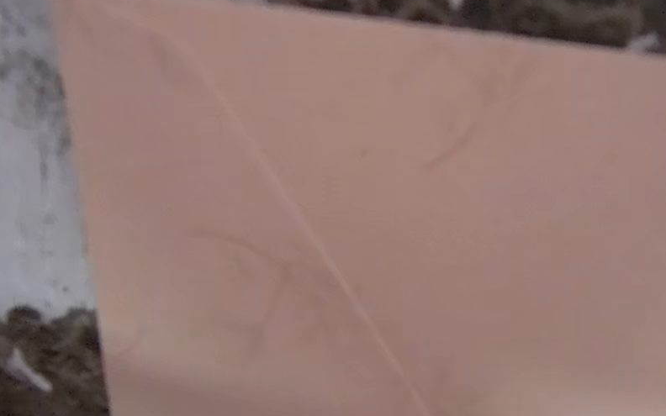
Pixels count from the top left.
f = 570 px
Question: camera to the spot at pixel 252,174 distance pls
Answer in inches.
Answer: 2.9 in

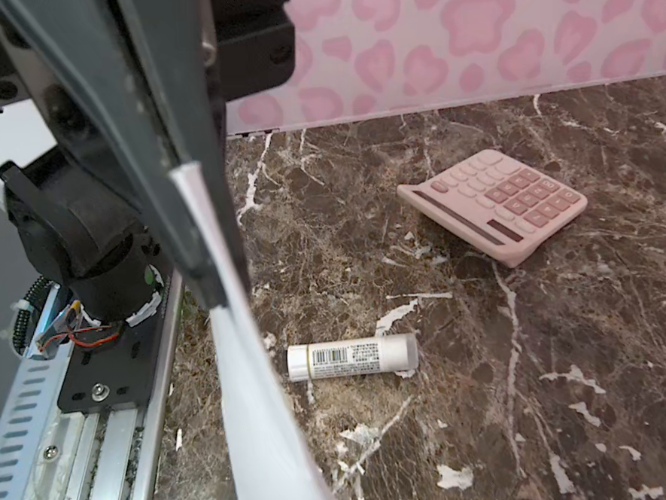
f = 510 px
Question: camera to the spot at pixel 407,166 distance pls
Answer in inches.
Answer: 21.5 in

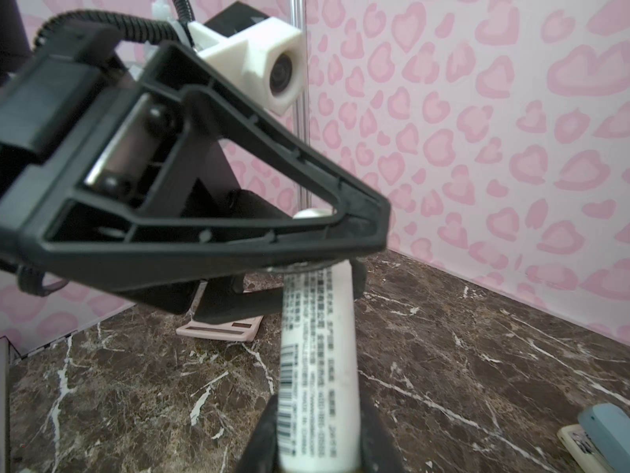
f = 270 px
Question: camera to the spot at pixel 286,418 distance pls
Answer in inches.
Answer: 2.8 in

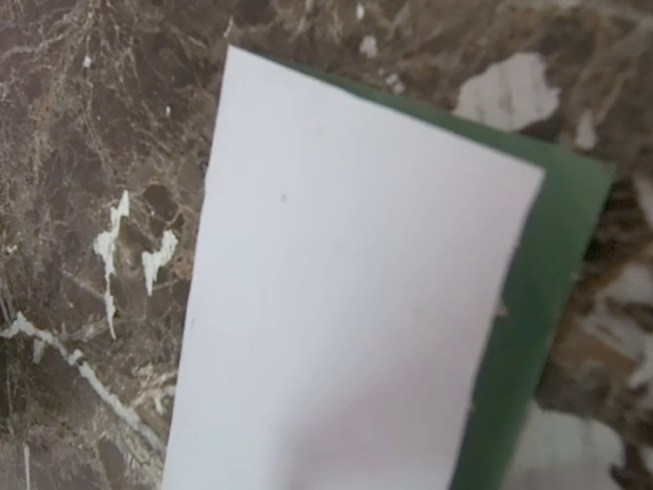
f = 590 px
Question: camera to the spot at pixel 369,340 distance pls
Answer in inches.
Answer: 3.9 in

